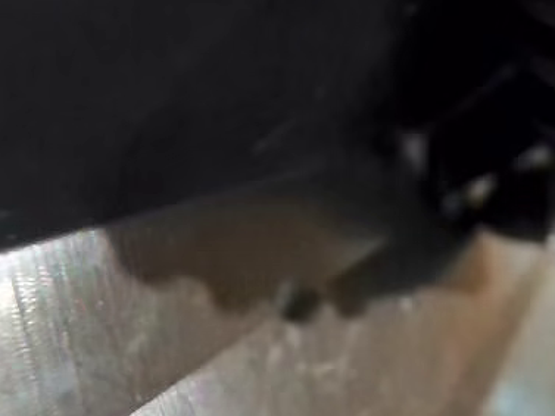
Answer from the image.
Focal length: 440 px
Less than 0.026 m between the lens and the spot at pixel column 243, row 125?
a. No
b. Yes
a
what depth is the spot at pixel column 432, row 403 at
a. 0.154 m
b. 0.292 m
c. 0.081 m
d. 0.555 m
c
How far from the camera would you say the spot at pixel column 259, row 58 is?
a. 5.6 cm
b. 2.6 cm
a
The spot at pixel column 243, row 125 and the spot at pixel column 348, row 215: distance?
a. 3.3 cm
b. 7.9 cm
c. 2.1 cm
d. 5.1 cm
a
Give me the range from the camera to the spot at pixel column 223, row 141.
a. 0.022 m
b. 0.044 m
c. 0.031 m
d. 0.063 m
d
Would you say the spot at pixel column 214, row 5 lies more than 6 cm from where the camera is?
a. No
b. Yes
a
